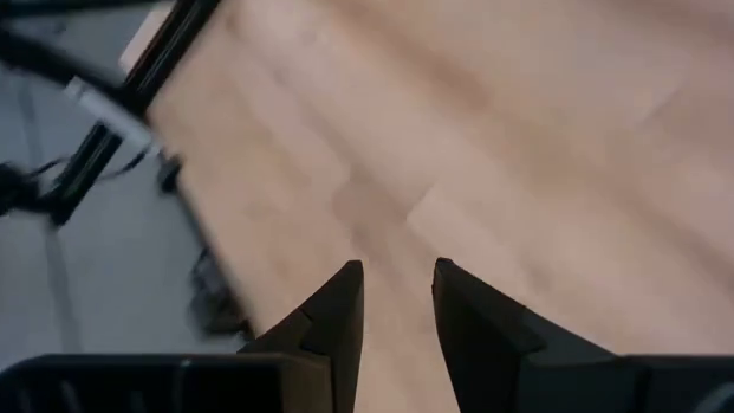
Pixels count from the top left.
**How much distance separates the camera from the spot at pixel <575, 330>? Use inches.**
10.3

**Estimate how far from the lens the spot at pixel <434, 246> is. Use inches.**
13.0

**If I'm looking through this camera, how far away is the spot at pixel <364, 160>? Use inches.**
15.2

**Depth to the spot at pixel <318, 160>, please. Use inches.**
16.5

